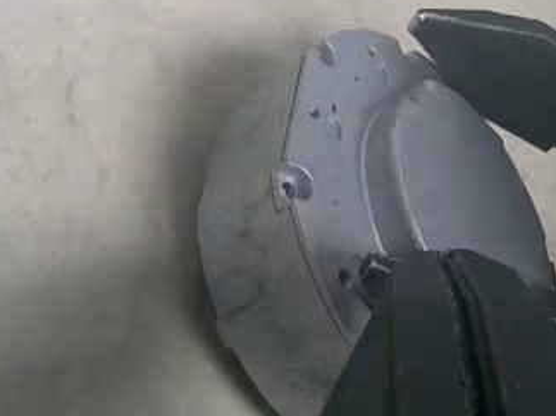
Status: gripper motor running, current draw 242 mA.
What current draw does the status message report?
The status message reports a current draw of 242 mA.

Distance of the motor housing seen at column 257, row 313 from the lens?
around 4.3 inches

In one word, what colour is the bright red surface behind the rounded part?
Beige

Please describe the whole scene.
A rounded grey part with a raised section and several small holes sits on a pale, plain surface. Two dark gripper fingers reach in from the right and the bottom of the view, close to the part.

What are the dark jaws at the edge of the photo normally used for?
They are normally used to grip and hold objects.

